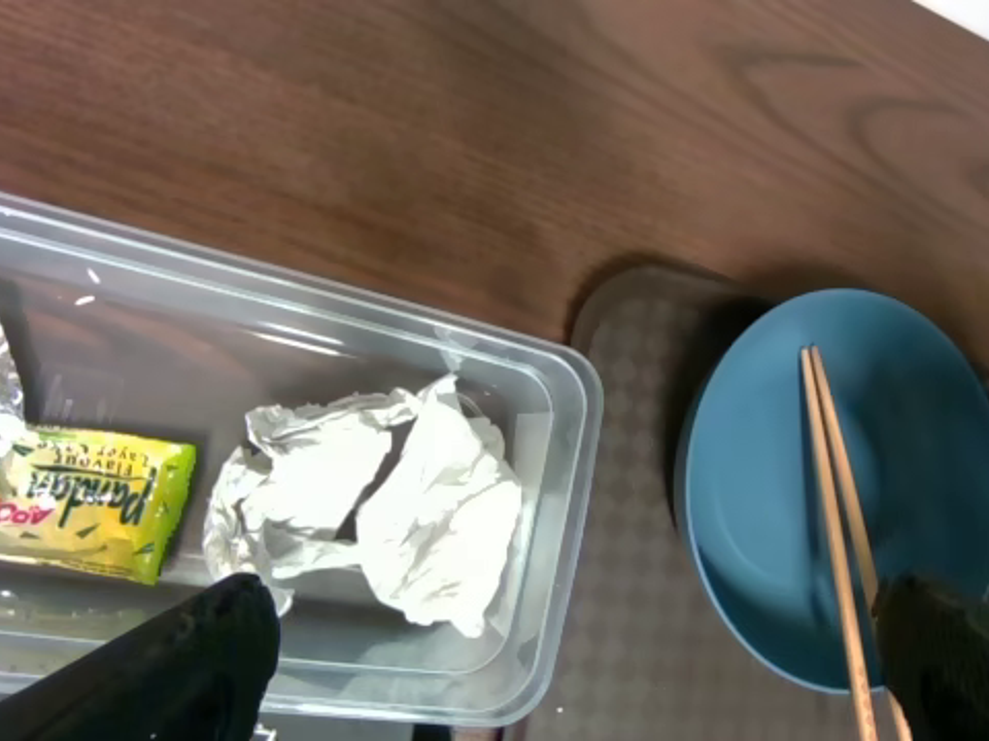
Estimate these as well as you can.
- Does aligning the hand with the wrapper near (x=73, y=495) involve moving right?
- No
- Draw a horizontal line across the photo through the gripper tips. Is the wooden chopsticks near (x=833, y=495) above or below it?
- Above
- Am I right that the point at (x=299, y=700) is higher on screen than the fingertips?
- No
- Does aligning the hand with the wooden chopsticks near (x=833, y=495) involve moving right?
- Yes
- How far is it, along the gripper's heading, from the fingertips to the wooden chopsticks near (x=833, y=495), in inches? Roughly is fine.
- 9 in
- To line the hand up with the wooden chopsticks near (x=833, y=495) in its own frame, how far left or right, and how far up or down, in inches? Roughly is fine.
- 6 in to the right, then 6 in down
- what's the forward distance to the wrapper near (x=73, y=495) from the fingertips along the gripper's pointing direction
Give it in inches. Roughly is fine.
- 6 in
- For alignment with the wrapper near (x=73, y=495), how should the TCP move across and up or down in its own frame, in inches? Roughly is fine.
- 8 in to the left, then 3 in down
